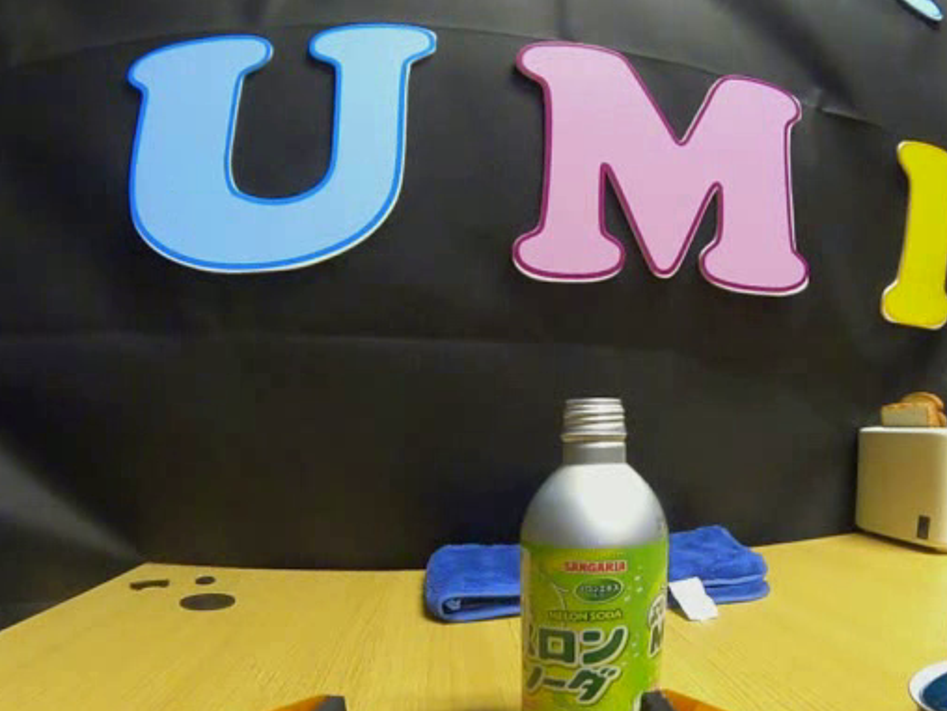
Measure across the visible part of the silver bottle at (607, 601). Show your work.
True span ≈ 5.9 cm
Endpoints: (523, 597), (665, 604)
Span in the image = sqrt((665 - 523)^2 + (604 - 597)^2) = 142 px
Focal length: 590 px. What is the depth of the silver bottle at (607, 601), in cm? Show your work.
Distance = focal length * true span / span in the image = 590 * 5.9 / 142 = 24.5 cm
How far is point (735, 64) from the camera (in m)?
0.556
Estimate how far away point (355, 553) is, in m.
0.618
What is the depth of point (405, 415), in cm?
58.8
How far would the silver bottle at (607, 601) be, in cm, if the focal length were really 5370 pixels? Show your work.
Distance = focal length * true span / span in the image = 5370 * 5.9 / 142 = 223.1 cm
